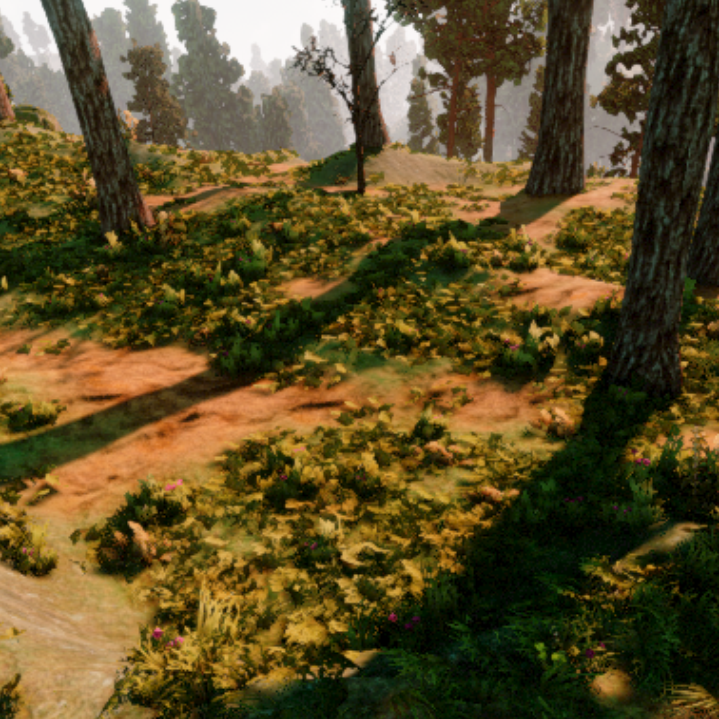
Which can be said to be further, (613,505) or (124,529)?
(124,529)

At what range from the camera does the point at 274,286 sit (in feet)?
36.7

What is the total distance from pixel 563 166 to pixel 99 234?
1172cm

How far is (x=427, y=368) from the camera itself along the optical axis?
8517 mm

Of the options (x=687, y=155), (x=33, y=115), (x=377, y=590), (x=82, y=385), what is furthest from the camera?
(x=33, y=115)

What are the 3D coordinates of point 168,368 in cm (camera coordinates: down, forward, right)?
(18, 905, -282)

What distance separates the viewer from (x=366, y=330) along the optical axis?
30.6ft

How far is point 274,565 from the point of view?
4903mm

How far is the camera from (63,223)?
47.5 feet

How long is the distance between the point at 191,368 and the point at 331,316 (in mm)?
2382

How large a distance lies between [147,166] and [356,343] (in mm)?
12552

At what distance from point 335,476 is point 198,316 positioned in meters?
5.16

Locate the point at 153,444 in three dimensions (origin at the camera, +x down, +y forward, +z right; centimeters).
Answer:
(103, 710, -243)

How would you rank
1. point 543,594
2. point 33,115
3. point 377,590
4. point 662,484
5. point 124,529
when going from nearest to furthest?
point 543,594 < point 377,590 < point 662,484 < point 124,529 < point 33,115

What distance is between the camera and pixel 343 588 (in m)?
4.56

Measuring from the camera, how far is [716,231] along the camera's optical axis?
11215 mm

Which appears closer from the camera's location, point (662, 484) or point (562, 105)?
point (662, 484)

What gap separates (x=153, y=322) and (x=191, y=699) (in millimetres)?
8660

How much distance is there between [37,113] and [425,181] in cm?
2196

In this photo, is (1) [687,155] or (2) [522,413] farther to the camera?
(2) [522,413]

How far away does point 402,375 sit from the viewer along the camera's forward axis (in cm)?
837

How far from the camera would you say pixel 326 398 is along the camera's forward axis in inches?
317

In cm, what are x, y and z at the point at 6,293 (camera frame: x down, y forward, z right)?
(-111, 1144, -645)
